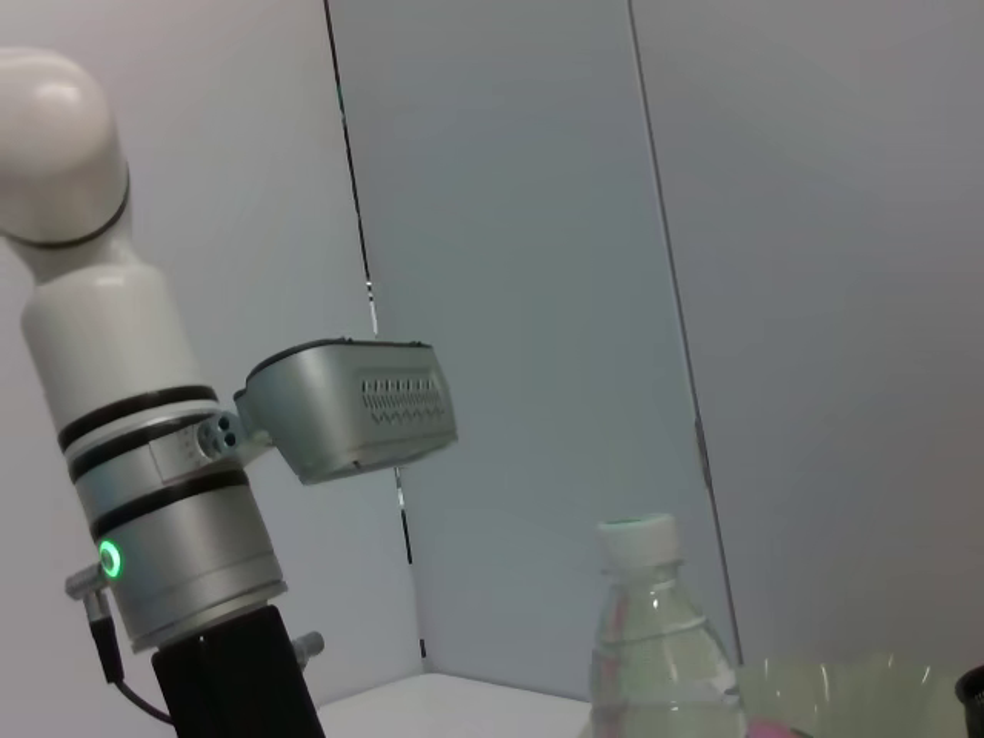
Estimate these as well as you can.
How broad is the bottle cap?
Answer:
18 millimetres
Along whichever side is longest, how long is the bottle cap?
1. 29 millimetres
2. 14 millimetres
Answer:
1.
